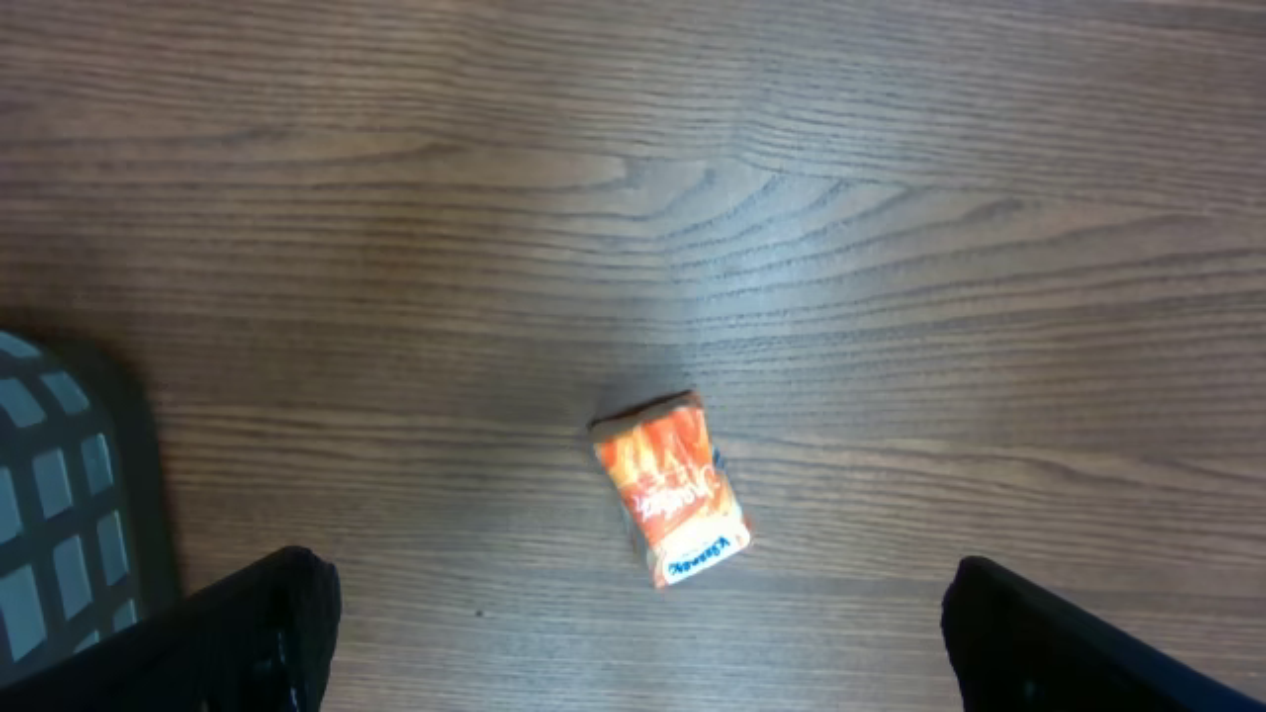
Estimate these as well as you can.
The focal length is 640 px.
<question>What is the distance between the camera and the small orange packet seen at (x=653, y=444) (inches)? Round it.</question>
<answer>11 in</answer>
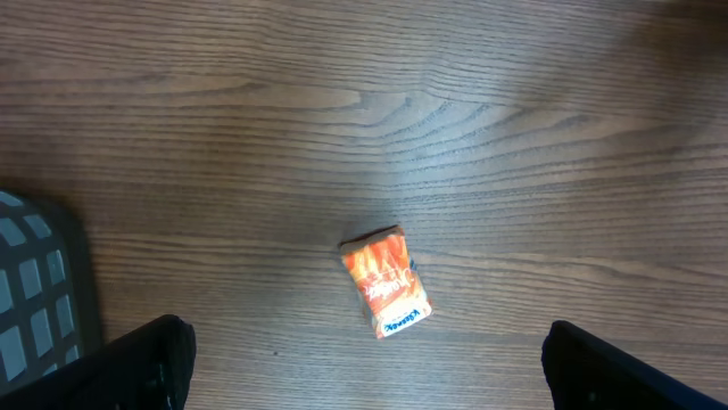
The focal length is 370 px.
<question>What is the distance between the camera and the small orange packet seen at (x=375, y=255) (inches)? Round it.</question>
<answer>11 in</answer>
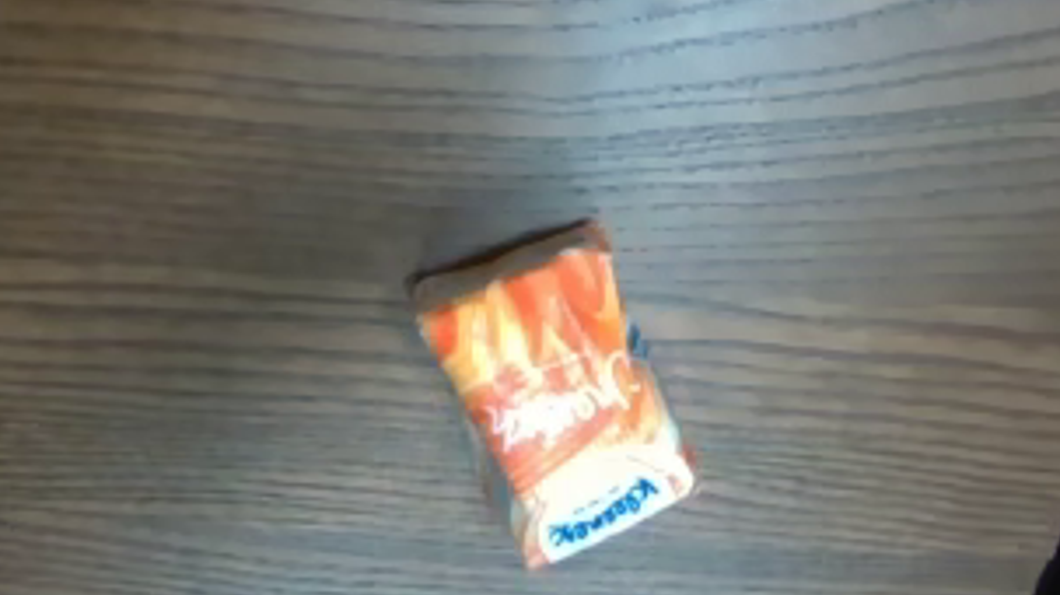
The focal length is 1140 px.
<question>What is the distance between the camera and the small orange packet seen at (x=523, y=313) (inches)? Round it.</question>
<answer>11 in</answer>
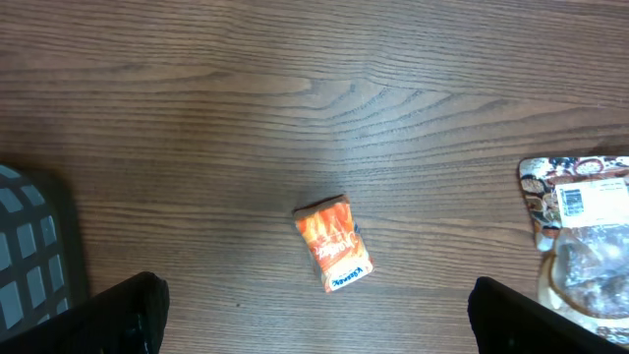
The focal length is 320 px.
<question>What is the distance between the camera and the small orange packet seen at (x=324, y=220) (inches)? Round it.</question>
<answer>11 in</answer>
